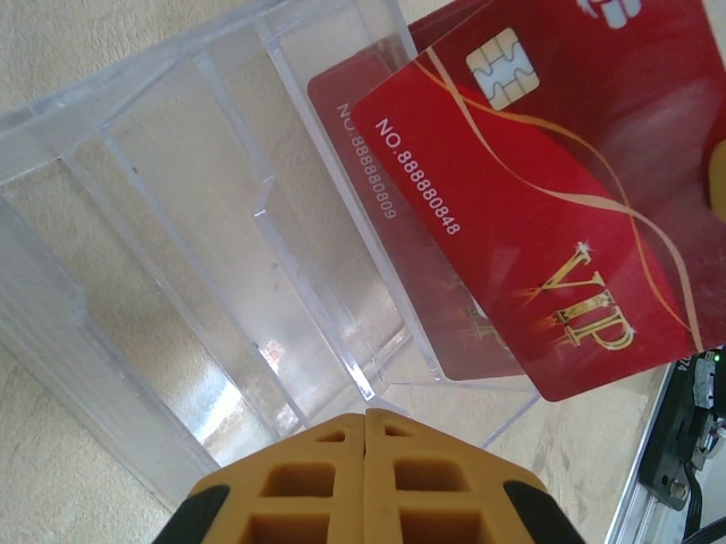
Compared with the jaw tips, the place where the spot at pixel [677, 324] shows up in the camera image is higher.
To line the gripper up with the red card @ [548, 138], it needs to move 34 mm to the right.
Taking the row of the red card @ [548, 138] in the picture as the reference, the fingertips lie below it.
